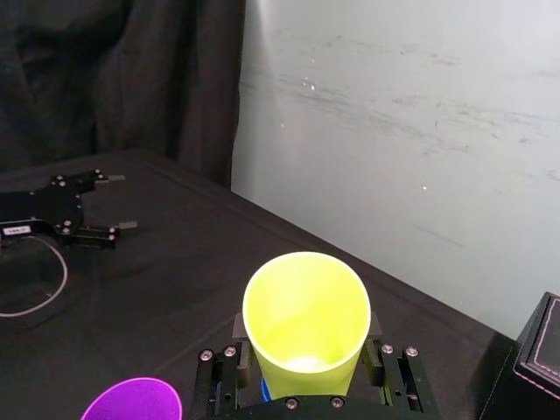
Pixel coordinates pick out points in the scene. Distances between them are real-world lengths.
What's the distance between the spot at pixel <365, 154> and the spot at pixel <460, 261>? Reply in plain English.
298 millimetres
what is distance between the spot at pixel <526, 276> and the spot at pixel <410, 13>
Reply in plain English.
Best guess: 520 millimetres.
Relative to the camera, is the spot at pixel <200, 291> nearer than the spot at pixel <500, 385>? Reply YES or NO.
NO
is the spot at pixel <526, 276> closer than 300 millimetres to the camera
Reply YES or NO.
NO
What depth would a depth sensor at the camera report for the spot at pixel <521, 234>? Reply in plain English.
Close to 603 millimetres.
Order the spot at pixel <365, 154> and the spot at pixel <410, 13> by distance to the camera: which is closest? Reply in plain English.
Pretty sure it's the spot at pixel <410, 13>.
i need the depth for the spot at pixel <460, 261>
Reply in plain English.
Maybe 693 millimetres.
